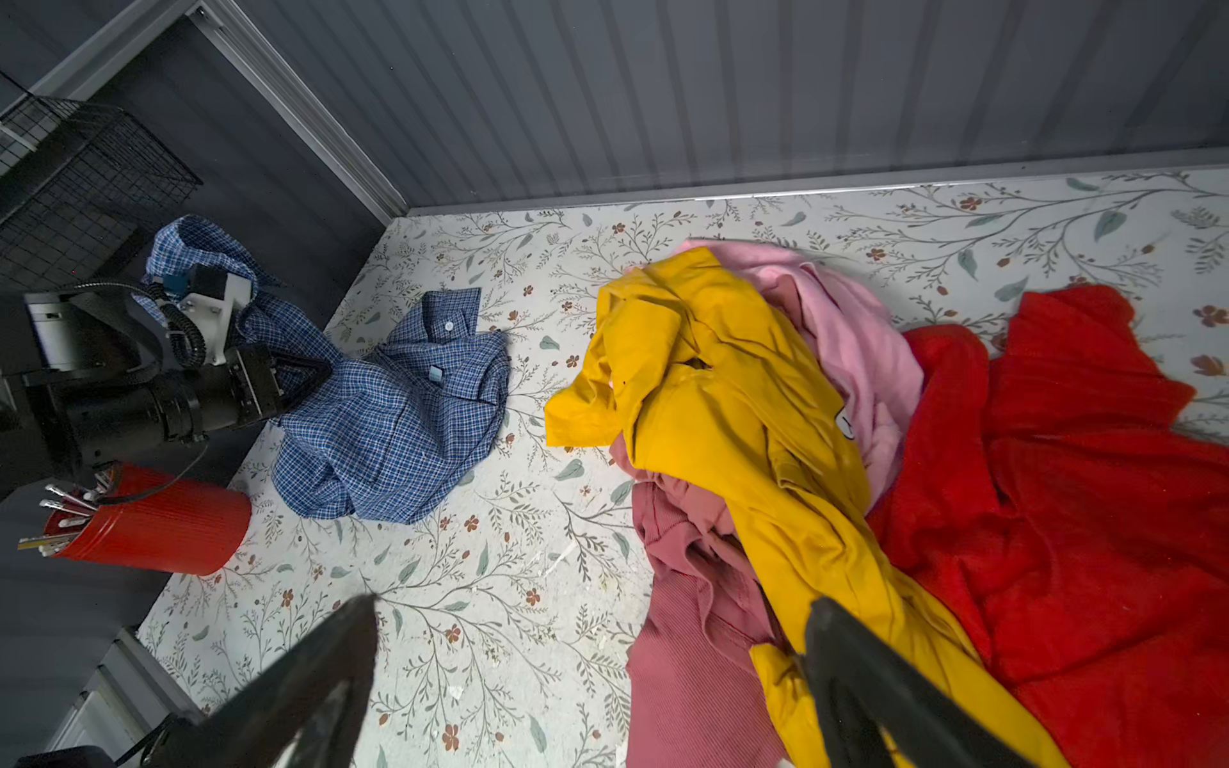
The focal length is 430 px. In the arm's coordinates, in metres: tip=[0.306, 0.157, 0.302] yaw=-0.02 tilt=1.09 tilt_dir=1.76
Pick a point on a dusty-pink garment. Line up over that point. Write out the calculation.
Dusty-pink garment: pixel (692, 638)
Spot straight below the gripper: (722, 656)
Gap right in the picture ≈ -0.017 m
Gap up in the picture ≈ 0.010 m
Picture right, in the arm's axes = (cos(yaw), sin(yaw)) = (cos(-0.02), sin(-0.02)) = (1.000, -0.020)
Picture up, in the arm's axes = (-sin(yaw), cos(yaw)) = (0.020, 1.000)
Move = gap right * picture right + gap up * picture up = -0.017 * (1.000, -0.020) + 0.010 * (0.020, 1.000) = (-0.017, 0.010) m
New position = tip + move = (0.306, 0.157) + (-0.017, 0.010) = (0.289, 0.167) m
Length of the move = sqrt((-0.017)^2 + 0.010^2) = 0.01972 m
Lined up to begin with (within 0.02 m)? 0.01972 < 0.02, so yes
